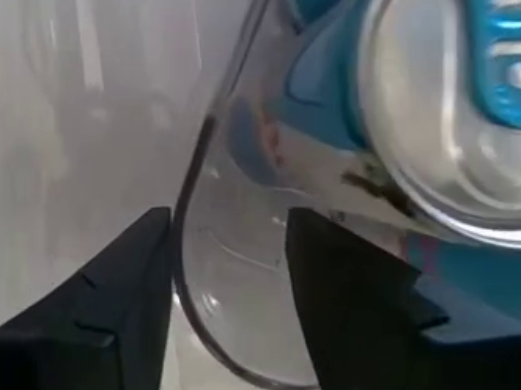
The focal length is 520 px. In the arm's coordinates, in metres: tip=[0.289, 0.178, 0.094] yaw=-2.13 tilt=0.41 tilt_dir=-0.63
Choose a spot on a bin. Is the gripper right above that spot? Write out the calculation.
Bin: at (219, 197)
Where the gripper would land: (206, 199)
Error right in the picture ≈ 0.006 m
Error up in the picture ≈ 0.000 m
Picture right, in the arm's axes = (cos(yaw), sin(yaw)) = (cos(-2.13), sin(-2.13)) = (-0.531, -0.848)
Picture up, in the arm's axes = (-sin(yaw), cos(yaw)) = (0.848, -0.531)
Move = error right × picture right + error up × picture up = 0.006 × (-0.531, -0.848) + 0.000 × (0.848, -0.531) = (-0.003, -0.005) m
Goal = tip + move = (0.289, 0.178) + (-0.003, -0.005) = (0.286, 0.173) m
Distance to move = √((-0.003)² + (-0.005)²) = 0.006 m
Lined up (within 0.02 m)? 0.006 < 0.02, so yes
